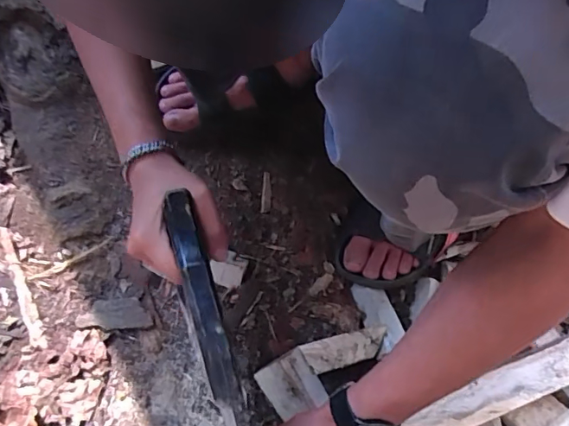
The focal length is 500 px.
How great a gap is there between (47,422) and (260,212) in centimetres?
34.2

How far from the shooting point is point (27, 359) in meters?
0.54

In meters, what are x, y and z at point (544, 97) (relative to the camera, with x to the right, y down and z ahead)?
(0.102, -0.044, 0.201)

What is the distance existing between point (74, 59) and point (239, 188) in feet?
0.84

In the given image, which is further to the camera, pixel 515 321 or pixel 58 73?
pixel 58 73

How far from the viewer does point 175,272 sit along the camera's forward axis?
403 millimetres

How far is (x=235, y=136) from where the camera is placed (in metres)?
0.66

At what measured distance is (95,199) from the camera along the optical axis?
0.60m

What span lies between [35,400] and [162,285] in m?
0.18

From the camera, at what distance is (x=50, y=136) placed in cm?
60.2

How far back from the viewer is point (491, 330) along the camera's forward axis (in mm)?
329

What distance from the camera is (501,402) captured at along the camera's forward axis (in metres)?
0.51

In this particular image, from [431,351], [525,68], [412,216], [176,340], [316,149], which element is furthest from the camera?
[316,149]

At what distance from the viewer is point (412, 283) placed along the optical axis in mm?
602

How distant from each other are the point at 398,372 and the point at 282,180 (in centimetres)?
33.6

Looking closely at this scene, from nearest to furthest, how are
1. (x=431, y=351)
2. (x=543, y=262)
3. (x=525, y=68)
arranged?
(x=525, y=68) → (x=543, y=262) → (x=431, y=351)

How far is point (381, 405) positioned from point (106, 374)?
0.31m

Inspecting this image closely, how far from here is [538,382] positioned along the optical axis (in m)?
0.53

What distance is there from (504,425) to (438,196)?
43.6cm

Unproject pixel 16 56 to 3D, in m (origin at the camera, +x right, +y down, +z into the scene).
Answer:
(-0.323, -0.185, 0.608)

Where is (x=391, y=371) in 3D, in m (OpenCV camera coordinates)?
(0.084, 0.127, 0.384)

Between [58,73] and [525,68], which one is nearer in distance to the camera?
[525,68]

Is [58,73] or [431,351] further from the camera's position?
[58,73]
